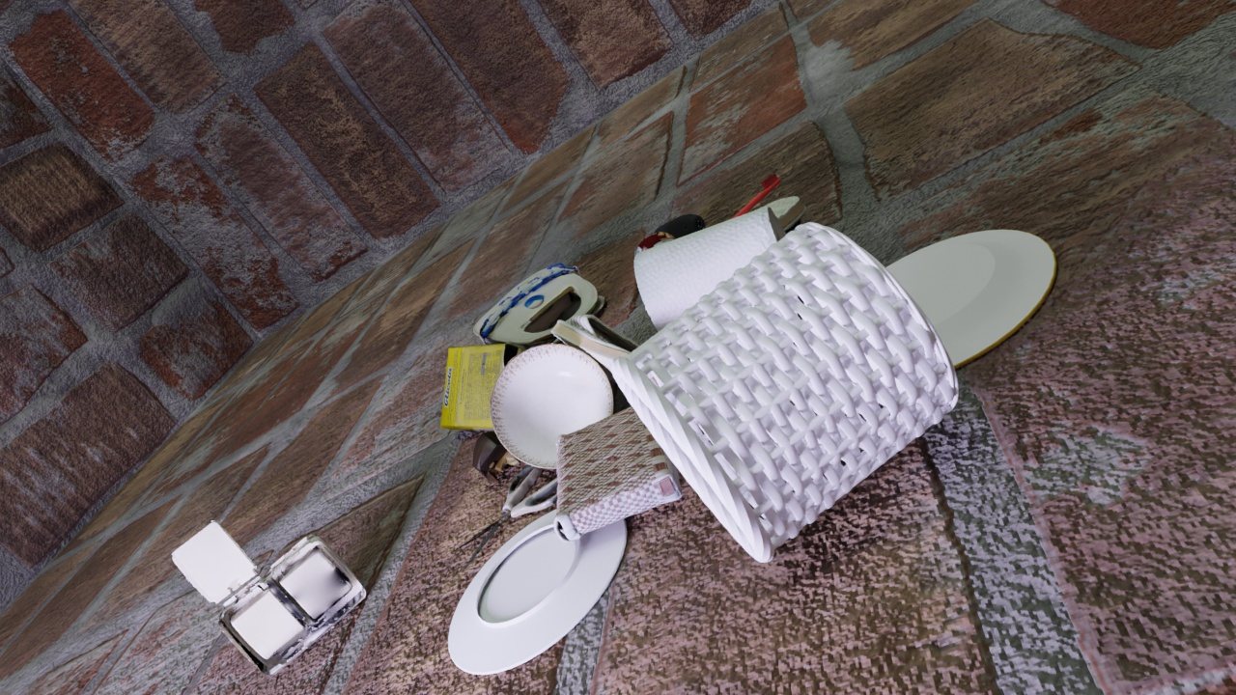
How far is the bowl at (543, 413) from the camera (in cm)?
103.5
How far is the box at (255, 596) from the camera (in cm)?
104.9
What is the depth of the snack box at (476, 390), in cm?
124.2
